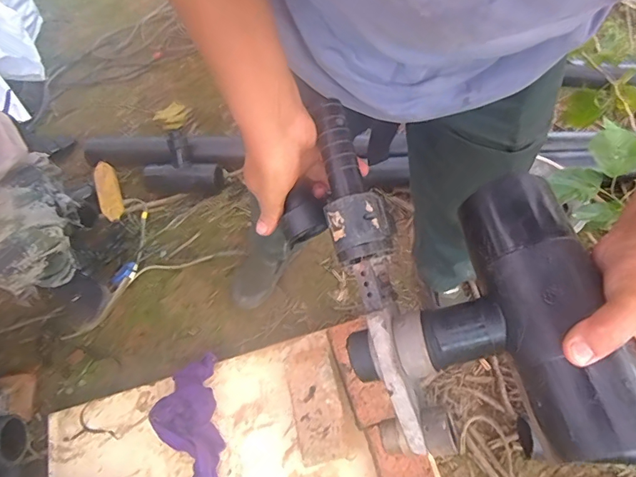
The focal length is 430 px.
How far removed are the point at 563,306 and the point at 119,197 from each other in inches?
47.98

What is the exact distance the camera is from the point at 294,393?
928 millimetres

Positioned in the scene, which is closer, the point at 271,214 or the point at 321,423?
the point at 271,214

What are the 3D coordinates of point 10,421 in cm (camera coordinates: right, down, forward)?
(-53.0, 31.5, 74.5)

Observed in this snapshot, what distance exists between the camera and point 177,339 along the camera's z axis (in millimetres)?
1062

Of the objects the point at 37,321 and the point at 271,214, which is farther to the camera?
the point at 37,321

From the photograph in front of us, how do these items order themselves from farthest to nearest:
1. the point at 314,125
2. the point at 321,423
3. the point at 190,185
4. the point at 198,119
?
1. the point at 198,119
2. the point at 190,185
3. the point at 321,423
4. the point at 314,125

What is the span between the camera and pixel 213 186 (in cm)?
129.9

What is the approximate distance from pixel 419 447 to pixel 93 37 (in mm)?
1851

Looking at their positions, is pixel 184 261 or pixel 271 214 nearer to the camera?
pixel 271 214

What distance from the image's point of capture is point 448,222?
2.202 feet

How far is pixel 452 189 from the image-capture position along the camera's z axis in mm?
629

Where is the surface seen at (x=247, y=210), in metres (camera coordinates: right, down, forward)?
(-0.208, -0.083, 1.280)

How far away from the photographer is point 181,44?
5.306 feet

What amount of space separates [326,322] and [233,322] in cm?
23.5

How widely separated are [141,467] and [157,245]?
56.1 centimetres

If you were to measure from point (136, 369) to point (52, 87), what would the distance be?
3.499ft

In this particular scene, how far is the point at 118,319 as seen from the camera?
3.579 ft

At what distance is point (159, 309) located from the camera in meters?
1.103

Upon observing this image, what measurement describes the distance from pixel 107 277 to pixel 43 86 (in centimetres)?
81.0

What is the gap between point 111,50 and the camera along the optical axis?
1.613m

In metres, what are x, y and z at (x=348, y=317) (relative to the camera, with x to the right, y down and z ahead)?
(0.076, 0.201, 1.092)

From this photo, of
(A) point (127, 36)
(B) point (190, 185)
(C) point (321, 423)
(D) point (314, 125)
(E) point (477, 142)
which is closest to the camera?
(D) point (314, 125)
